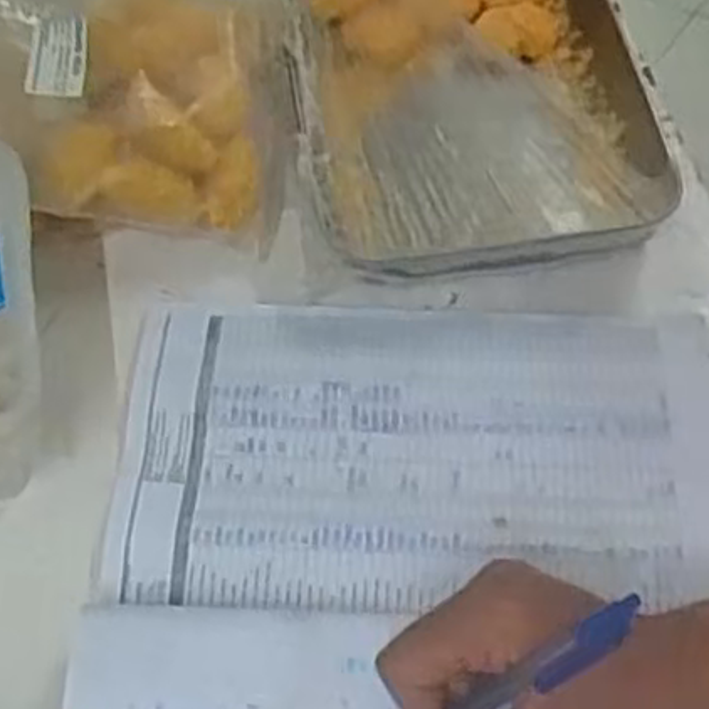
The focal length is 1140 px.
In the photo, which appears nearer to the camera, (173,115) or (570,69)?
(173,115)

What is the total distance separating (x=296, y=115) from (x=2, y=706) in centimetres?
35.3

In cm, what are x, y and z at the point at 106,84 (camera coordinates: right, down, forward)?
(-13.6, -14.8, 62.3)

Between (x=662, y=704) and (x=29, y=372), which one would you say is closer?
(x=662, y=704)

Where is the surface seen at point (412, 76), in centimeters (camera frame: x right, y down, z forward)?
(3.5, -16.8, 69.7)

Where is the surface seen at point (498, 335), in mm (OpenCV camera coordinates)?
(76, -10, 608)

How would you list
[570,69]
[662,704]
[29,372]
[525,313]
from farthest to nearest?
[570,69], [525,313], [29,372], [662,704]

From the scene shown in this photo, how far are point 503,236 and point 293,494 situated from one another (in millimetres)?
176

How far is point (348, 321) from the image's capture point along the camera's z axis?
2.020 feet

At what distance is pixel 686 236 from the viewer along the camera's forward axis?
63.7 centimetres

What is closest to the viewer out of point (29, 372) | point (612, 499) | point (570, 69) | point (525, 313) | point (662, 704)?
point (662, 704)

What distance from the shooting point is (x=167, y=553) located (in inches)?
21.24

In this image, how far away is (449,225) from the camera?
0.60 meters

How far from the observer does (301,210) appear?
0.64 m

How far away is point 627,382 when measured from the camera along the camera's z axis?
1.927 ft

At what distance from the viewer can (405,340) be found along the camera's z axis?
23.82 inches

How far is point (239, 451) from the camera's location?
1.875 feet

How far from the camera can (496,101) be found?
68.2 centimetres

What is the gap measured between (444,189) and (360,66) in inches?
4.66

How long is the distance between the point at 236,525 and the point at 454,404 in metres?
0.13

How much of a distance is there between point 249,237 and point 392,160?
0.298ft

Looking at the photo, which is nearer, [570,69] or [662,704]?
[662,704]

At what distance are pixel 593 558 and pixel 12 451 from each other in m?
0.27
